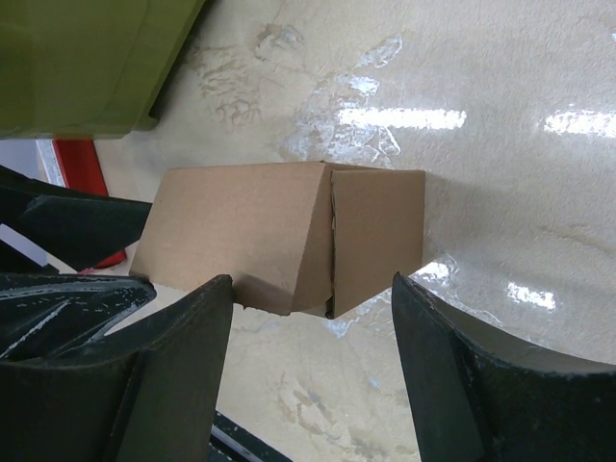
Question: Is the gap between the camera and the paper box at pixel (x=280, y=236) smaller than 0.3 m? (Y/N)
Answer: Y.

Question: Is point (x=403, y=87) nearer to the camera than point (x=371, y=356), or the other way round?
Answer: Point (x=403, y=87).

Question: Which is at a greater distance from the camera, point (x=487, y=246) or point (x=320, y=140)?
Answer: Point (x=320, y=140).

Question: Determine the distance from the paper box at pixel (x=280, y=236) to point (x=576, y=111).
Answer: Roughly 0.153 m.

Question: Tell me the distance between the camera and point (x=576, y=111).
Answer: Roughly 0.178 m.

Question: So is point (x=400, y=203) further from the camera than 0.3 m, would you say? (Y/N)
Answer: N.

